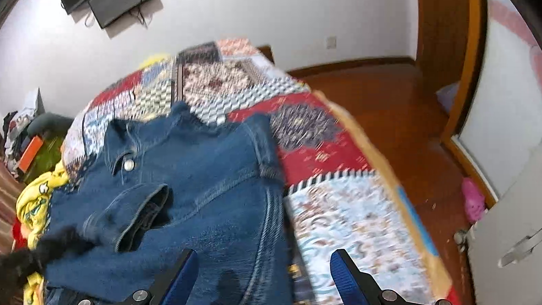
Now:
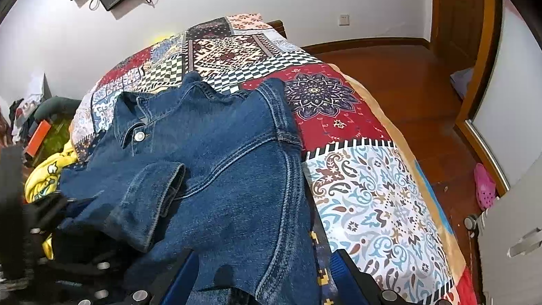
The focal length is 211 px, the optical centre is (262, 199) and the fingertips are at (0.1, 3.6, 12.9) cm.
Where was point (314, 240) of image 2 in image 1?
[294, 273]
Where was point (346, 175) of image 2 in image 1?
[327, 209]
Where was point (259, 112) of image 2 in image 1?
[243, 147]
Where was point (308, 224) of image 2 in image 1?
[285, 258]
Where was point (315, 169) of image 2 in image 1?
[297, 203]
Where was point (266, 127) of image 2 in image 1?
[249, 162]
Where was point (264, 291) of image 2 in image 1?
out of view
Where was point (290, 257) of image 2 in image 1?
[265, 288]
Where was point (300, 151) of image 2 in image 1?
[282, 186]
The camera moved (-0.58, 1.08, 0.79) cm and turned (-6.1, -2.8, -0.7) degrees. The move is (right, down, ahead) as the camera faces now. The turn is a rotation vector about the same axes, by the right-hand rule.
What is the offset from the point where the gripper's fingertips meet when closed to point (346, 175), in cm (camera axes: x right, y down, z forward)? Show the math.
Same point in image 1: (327, 209)
Lens distortion: too large to triangulate
Estimated depth ≈ 17.0 cm
Right of the camera ≈ 7.2 cm
Down from the camera ≈ -2.0 cm
Offset = (right, down, depth) − fingertips = (7.2, -2.0, 17.0) − (0.1, 3.6, 12.9) = (7.1, -5.6, 4.1) cm
Between the fingers? no
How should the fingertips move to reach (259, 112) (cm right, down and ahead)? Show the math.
Same point in image 1: (243, 147)
Lens distortion: too large to triangulate
Estimated depth ≈ 19.8 cm
Right of the camera ≈ -0.3 cm
Down from the camera ≈ -8.6 cm
Offset = (right, down, depth) − fingertips = (-0.3, -8.6, 19.8) − (0.1, 3.6, 12.9) = (-0.4, -12.2, 6.9) cm
Between the fingers? no
